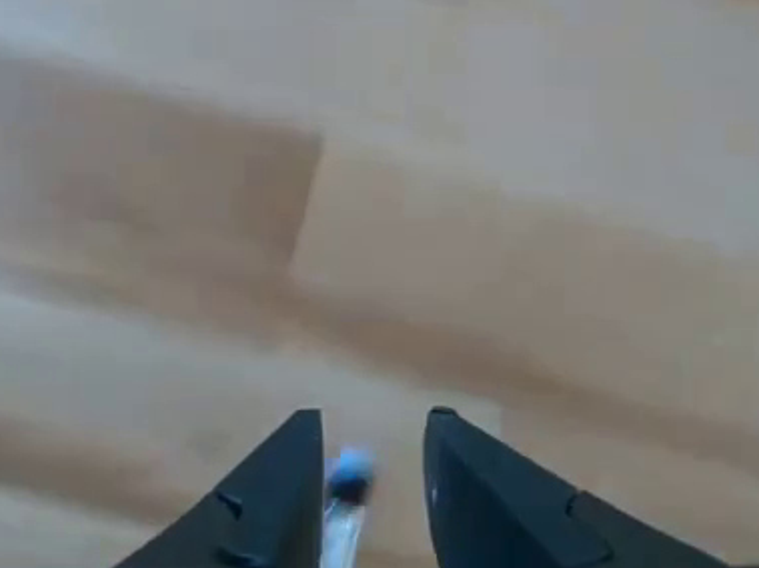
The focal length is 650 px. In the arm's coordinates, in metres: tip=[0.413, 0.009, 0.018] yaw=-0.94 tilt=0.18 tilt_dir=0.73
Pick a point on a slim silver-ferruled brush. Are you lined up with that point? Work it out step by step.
Slim silver-ferruled brush: at (351, 479)
Where the gripper would land: (376, 389)
Offset right in the image ≈ -0.004 m
Offset up in the image ≈ -0.019 m
Image right, in the arm's axes = (cos(yaw), sin(yaw)) = (cos(-0.94), sin(-0.94)) = (0.590, -0.808)
Image up, in the arm's axes = (-sin(yaw), cos(yaw)) = (0.808, 0.590)
Move = offset right × image right + offset up × image up = -0.004 × (0.590, -0.808) + (-0.019) × (0.808, 0.590) = (-0.018, -0.008) m
Goal = tip + move = (0.413, 0.009) + (-0.018, -0.008) = (0.395, 0.001) m
Length of the move = √((-0.018)² + (-0.008)²) = 0.01970 m
Lined up (within 0.02 m)? 0.01970 < 0.02, so yes
